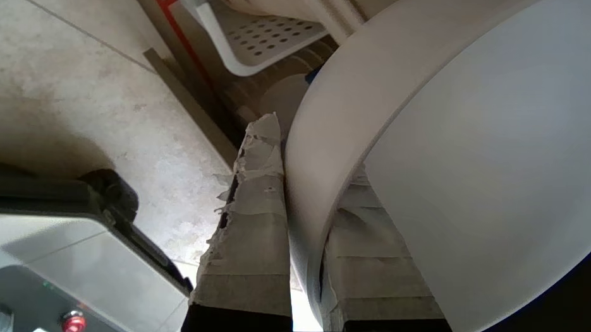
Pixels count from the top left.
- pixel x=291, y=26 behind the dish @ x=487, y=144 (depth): 31.6 cm
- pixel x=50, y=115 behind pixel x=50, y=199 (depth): 15.8 cm
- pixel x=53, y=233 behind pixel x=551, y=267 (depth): 27.3 cm
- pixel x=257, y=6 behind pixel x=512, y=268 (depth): 28.3 cm
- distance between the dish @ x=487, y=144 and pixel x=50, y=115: 62.2 cm
